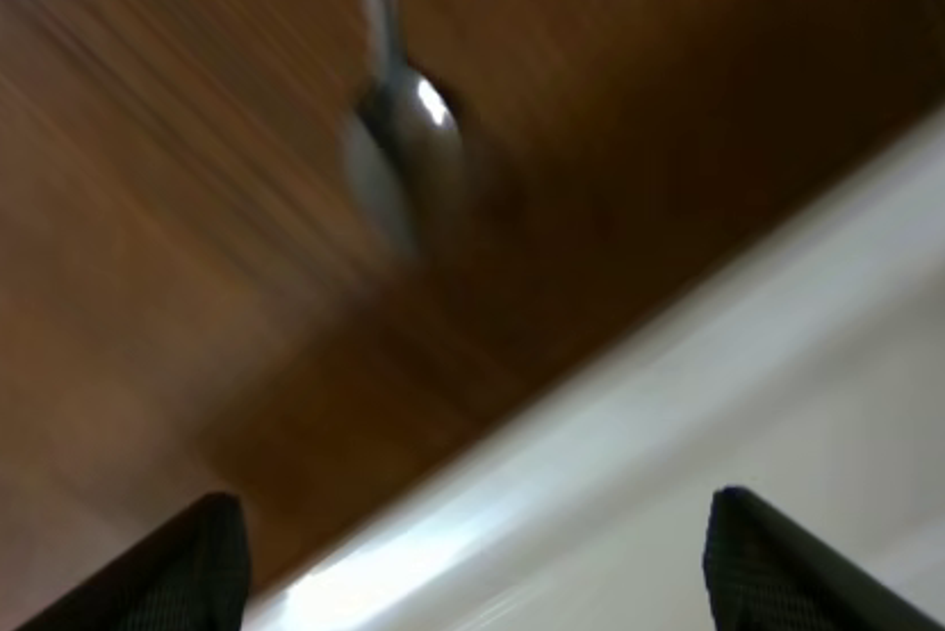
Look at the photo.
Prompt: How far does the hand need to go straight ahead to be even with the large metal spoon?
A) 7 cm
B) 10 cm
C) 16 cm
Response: B)

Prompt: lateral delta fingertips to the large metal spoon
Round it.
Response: 2 cm left

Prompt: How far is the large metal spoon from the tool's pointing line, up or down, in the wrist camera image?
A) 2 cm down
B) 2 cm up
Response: B)

